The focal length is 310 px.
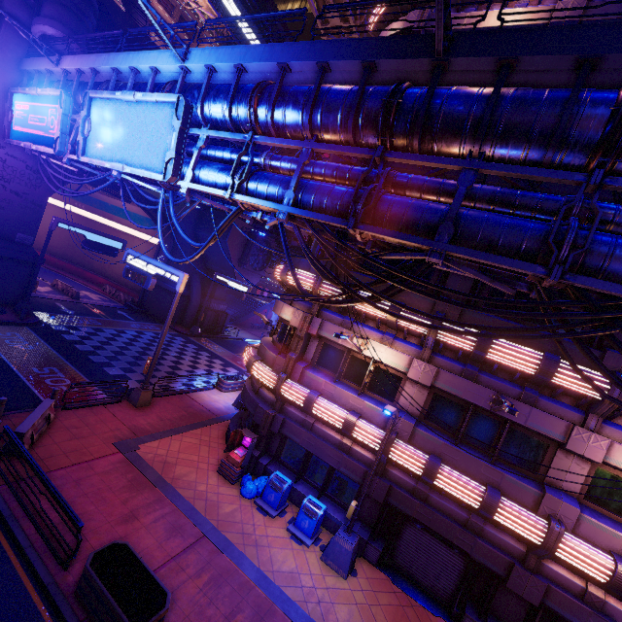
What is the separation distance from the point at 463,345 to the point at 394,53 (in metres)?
8.94

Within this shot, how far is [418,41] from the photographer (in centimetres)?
800

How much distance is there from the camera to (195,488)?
1195 cm

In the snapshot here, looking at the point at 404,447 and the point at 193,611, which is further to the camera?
the point at 404,447

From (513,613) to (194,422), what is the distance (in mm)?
14764

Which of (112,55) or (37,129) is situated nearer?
(112,55)

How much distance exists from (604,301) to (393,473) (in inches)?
347

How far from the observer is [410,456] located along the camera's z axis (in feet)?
35.8

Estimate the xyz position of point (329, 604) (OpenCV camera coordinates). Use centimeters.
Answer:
(57, 886, 938)

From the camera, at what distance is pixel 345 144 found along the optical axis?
9.83m

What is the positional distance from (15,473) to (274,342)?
10.1 m

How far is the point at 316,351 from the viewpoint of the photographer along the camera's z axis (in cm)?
1416

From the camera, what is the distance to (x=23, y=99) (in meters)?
17.7

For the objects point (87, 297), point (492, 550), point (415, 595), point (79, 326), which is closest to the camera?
point (492, 550)

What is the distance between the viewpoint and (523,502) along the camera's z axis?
387 inches

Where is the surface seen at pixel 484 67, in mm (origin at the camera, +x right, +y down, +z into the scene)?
(4181, -5868, 7496)

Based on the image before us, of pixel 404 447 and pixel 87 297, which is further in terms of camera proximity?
pixel 87 297

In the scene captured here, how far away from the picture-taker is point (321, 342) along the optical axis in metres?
14.1

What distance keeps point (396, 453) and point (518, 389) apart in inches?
185

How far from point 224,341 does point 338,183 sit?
96.3 feet

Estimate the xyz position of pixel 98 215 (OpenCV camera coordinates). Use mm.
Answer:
(-27483, -12389, 40250)

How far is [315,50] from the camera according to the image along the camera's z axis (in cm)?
941

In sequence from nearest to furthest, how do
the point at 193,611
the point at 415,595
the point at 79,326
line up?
1. the point at 193,611
2. the point at 415,595
3. the point at 79,326
